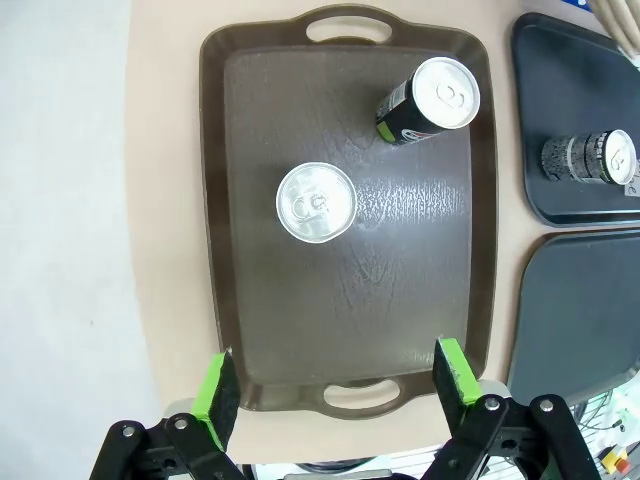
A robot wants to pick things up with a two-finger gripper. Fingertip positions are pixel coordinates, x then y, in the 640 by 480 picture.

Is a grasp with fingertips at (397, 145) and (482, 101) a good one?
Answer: Yes

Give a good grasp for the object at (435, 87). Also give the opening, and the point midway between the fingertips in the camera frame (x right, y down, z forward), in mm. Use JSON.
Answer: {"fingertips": [[406, 59], [453, 143]], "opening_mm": 73, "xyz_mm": [83, -108, 251]}

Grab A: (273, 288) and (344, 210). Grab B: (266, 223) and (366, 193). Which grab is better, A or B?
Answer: B

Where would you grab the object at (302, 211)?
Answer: [[278, 236], [349, 163]]

